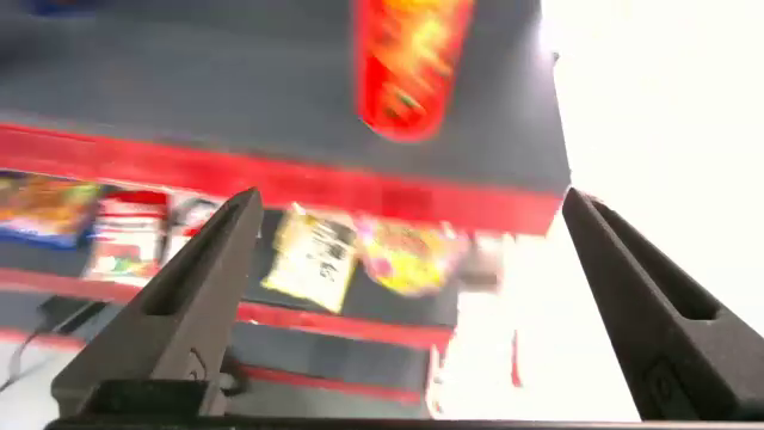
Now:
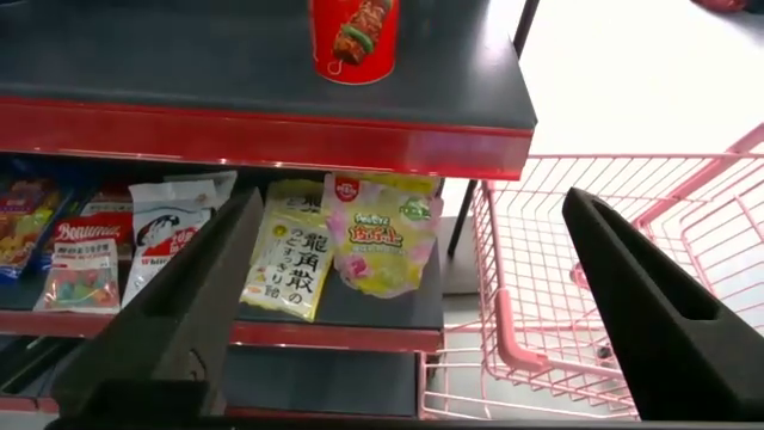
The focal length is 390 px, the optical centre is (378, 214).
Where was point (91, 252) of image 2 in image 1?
[133, 228]
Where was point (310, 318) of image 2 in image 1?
[335, 305]
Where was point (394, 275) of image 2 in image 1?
[418, 278]
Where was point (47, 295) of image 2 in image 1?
[91, 265]
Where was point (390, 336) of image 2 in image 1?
[406, 332]
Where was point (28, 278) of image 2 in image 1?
[76, 248]
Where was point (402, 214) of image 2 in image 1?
hidden
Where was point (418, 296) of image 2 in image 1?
[436, 297]
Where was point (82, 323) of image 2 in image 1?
[126, 292]
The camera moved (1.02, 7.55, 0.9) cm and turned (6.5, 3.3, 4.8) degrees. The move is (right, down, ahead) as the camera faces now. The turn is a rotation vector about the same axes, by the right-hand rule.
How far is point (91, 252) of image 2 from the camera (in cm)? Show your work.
In image 1: (133, 228)
Lens distortion: small
Without the rotation = (133, 228) rotated by (-6.5, -3.3, -4.8) degrees = (101, 297)
Shift in y = 297 - 252 = 45 px
Pixels from centre = 297 - 214 = 83 px
Depth = (focal length · move down - pixels from centre · move ahead) / shift = (390 · 7.55 - 83 · 0.9) / 45 = (2944.5 - 74.7) / 45 = 2869.8 / 45 = 63.8 cm
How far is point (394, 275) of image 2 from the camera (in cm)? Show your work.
In image 1: (418, 278)
Lens distortion: small
Without the rotation = (418, 278) rotated by (-6.5, -3.3, -4.8) degrees = (403, 321)
Shift in y = 321 - 275 = 46 px
Pixels from centre = 321 - 214 = 107 px
Depth = (focal length · move down - pixels from centre · move ahead) / shift = (390 · 7.55 - 107 · 0.9) / 46 = (2944.5 - 96.3) / 46 = 2848.2 / 46 = 61.9 cm
